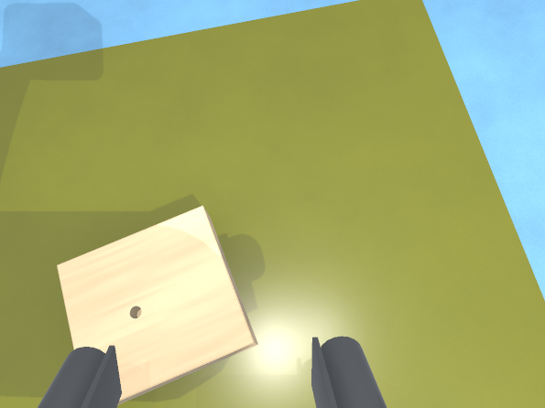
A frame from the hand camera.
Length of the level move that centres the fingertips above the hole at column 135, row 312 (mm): 49
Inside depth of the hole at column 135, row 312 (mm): 9
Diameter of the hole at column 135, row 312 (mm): 5
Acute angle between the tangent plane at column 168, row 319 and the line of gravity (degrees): 90
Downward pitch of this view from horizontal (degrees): 70
